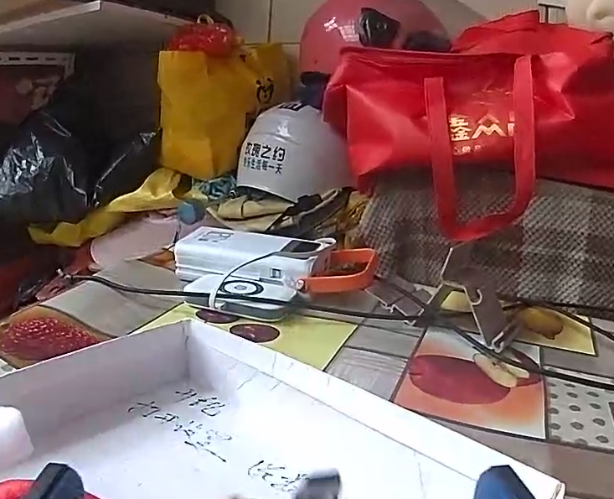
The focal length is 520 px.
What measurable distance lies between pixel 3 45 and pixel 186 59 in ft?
1.32

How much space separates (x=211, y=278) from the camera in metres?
0.48

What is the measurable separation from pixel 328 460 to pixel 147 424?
0.10 m

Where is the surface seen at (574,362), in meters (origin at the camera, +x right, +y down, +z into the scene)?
(0.225, 0.087, 0.384)

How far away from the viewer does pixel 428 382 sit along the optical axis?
1.125ft

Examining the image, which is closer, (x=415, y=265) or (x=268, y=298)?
(x=268, y=298)

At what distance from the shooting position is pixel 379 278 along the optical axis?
47.7 cm

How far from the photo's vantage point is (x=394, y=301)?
0.46m

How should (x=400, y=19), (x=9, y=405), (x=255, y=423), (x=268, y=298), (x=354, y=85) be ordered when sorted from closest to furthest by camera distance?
(x=9, y=405) < (x=255, y=423) < (x=268, y=298) < (x=354, y=85) < (x=400, y=19)

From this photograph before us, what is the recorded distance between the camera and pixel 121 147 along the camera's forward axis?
879 millimetres

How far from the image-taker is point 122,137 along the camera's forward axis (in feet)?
2.95

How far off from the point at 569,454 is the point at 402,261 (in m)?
0.42

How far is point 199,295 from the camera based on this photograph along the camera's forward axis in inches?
17.19

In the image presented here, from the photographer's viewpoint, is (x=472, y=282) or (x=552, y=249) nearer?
(x=472, y=282)

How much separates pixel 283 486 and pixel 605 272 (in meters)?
0.51

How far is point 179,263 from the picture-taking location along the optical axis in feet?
1.67

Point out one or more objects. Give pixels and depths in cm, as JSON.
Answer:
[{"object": "white cardboard box", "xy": [201, 412], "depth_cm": 28.7}]

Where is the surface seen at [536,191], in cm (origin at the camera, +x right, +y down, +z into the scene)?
(27.6, -7.7, 58.1)
